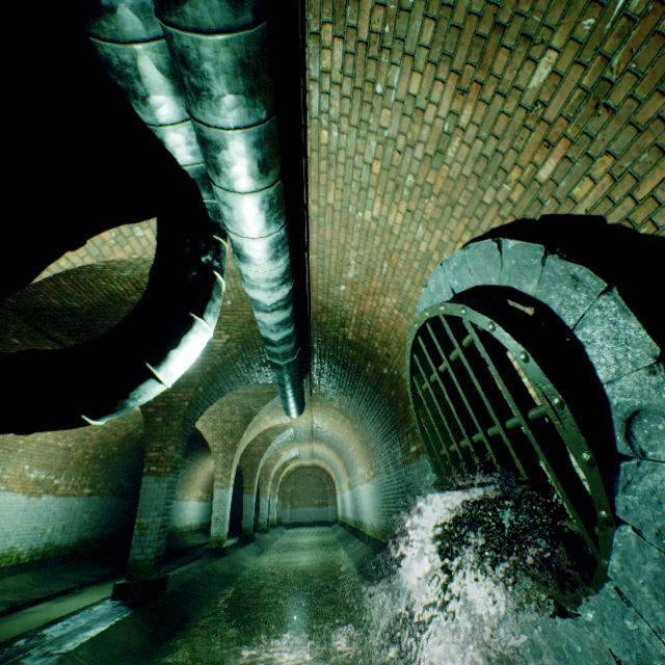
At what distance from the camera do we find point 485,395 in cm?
268

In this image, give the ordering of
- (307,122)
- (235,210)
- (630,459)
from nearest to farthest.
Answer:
(630,459) → (235,210) → (307,122)

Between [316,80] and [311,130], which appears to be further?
[311,130]

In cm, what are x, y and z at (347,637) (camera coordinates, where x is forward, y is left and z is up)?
(435, -20, -399)

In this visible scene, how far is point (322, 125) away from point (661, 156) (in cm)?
250

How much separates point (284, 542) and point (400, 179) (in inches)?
710

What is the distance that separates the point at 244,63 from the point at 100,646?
5.70 m

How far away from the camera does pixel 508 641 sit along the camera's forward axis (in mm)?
2717

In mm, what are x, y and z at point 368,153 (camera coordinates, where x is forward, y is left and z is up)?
(3205, -346, 1728)

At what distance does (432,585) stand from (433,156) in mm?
5780

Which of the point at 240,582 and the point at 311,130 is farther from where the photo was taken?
the point at 240,582

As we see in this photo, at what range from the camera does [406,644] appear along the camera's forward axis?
385 centimetres

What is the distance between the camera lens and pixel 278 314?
435 cm

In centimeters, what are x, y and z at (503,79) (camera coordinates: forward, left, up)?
(219, -112, 166)

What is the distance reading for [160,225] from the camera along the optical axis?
2.97 metres

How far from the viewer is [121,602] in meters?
5.18

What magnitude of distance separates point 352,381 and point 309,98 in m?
6.30

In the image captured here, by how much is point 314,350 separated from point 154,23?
6.11 m

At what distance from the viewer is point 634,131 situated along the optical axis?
174 centimetres

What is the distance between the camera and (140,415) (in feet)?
38.4

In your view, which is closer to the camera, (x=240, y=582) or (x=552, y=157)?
(x=552, y=157)

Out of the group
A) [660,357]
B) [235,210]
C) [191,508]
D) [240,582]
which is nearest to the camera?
[660,357]

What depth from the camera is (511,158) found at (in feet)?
7.91
